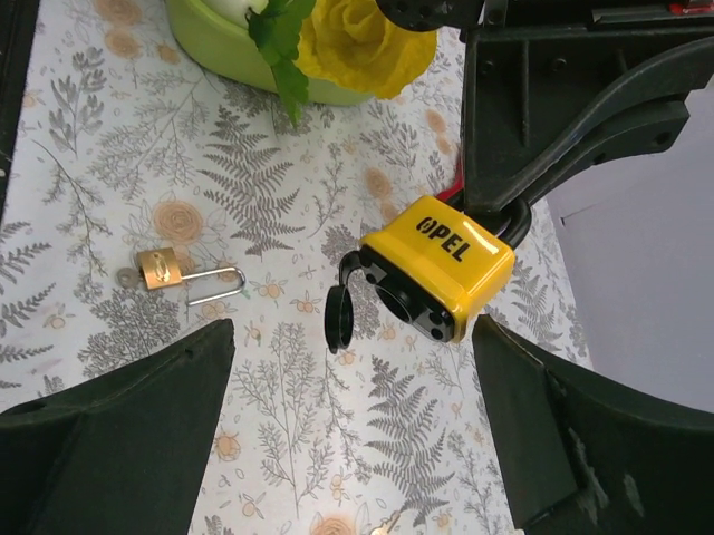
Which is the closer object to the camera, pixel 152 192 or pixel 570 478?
pixel 570 478

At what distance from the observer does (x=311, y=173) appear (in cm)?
46.1

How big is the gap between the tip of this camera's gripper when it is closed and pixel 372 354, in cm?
28.5

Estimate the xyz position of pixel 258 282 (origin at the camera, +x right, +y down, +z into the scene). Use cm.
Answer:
(-8.7, 0.9, 38.4)

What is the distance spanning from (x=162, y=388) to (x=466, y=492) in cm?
42.0

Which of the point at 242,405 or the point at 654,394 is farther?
the point at 654,394

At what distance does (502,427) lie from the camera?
0.120m

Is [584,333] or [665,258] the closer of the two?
[665,258]

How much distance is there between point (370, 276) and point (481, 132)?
0.248 feet

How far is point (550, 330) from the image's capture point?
24.08 inches

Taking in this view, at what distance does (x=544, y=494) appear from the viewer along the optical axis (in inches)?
3.70

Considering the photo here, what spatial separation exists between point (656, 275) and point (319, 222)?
48.6cm

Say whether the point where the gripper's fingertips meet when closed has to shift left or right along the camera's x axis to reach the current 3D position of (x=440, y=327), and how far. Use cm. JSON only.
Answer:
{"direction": "right", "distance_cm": 2.9}

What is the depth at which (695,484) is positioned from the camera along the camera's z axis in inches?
2.13

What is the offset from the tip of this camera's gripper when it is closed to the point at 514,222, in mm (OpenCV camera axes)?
(62, -38, 18)

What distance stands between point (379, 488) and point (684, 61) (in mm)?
363

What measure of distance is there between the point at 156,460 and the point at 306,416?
0.286m

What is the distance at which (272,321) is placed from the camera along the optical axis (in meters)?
0.379

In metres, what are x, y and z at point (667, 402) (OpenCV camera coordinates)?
(0.057, 0.024, 0.080)

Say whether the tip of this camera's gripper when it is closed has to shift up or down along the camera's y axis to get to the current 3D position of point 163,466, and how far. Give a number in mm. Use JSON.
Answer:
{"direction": "down", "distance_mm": 24}

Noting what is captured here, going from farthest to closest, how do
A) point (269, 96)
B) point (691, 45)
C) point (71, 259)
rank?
point (269, 96)
point (71, 259)
point (691, 45)

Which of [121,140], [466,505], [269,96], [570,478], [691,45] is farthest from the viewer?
[269,96]

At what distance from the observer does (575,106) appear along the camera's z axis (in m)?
0.178

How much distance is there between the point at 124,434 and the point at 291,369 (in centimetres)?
29.9

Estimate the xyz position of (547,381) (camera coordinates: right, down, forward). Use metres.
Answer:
(0.040, 0.023, 0.093)

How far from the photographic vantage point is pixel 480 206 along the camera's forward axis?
0.163 m

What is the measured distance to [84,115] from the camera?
0.347 meters
